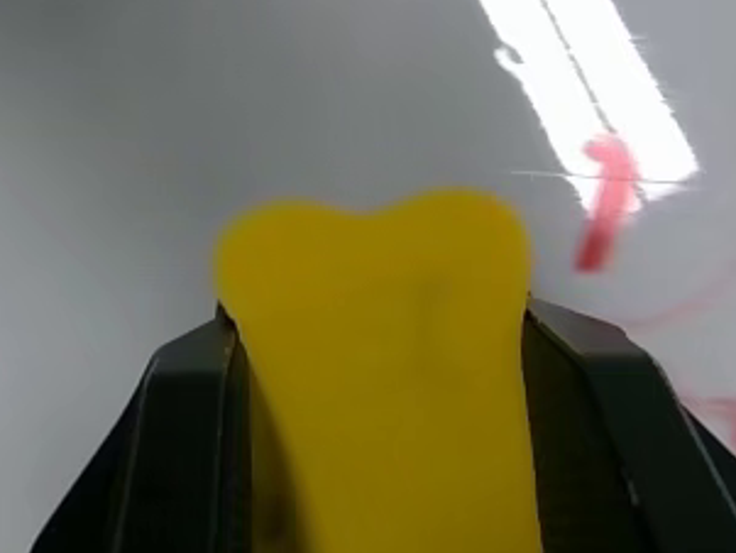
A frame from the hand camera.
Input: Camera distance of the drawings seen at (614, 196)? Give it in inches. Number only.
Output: 4.8
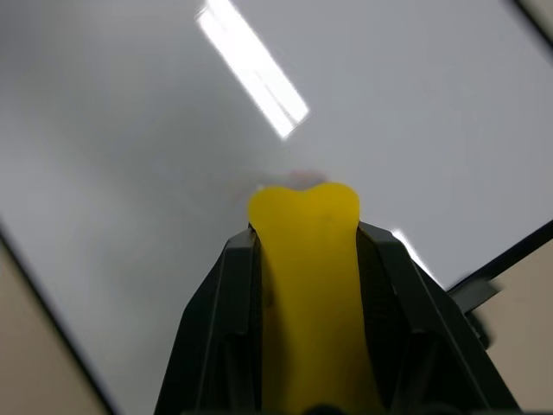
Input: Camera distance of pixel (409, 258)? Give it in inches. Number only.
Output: 2.9
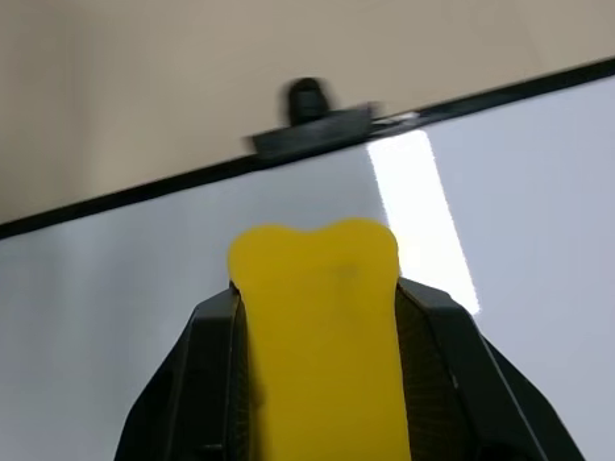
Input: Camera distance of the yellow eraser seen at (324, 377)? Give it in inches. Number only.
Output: 3.5
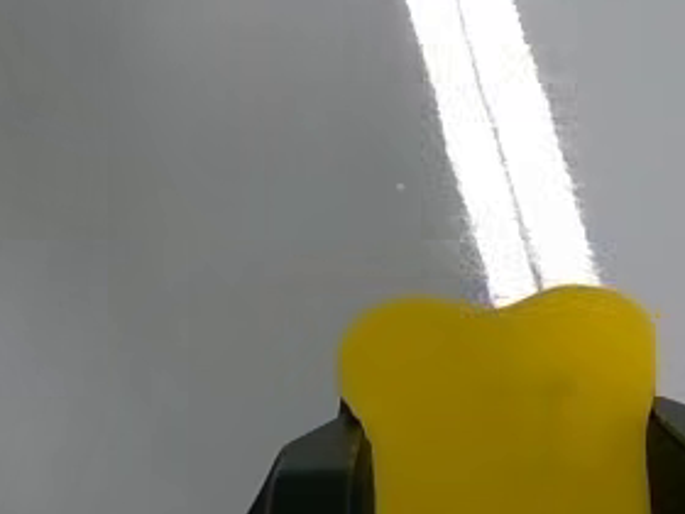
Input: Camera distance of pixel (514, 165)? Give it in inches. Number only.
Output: 4.7
